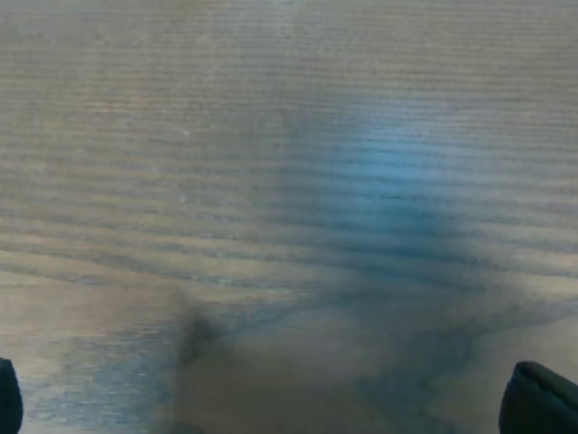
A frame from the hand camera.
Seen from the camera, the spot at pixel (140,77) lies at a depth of 22.4 cm.
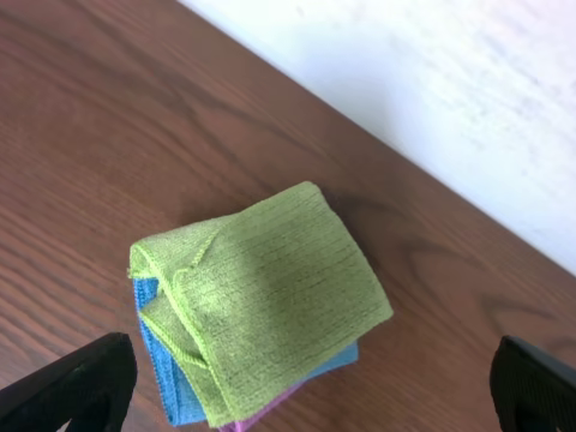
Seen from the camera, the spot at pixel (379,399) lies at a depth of 35.0 cm.
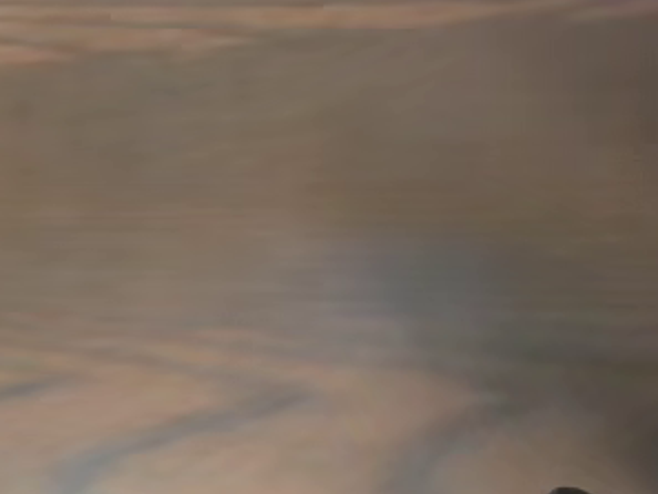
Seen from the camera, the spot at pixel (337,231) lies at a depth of 32.5 cm.
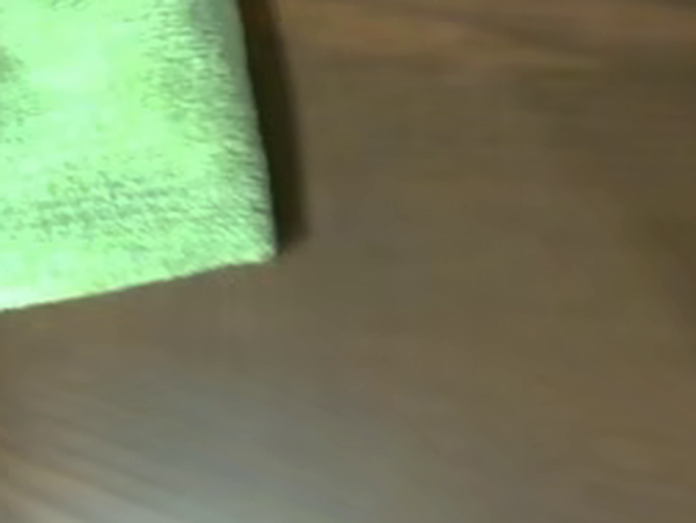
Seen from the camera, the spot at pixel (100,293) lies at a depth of 31.5 cm.
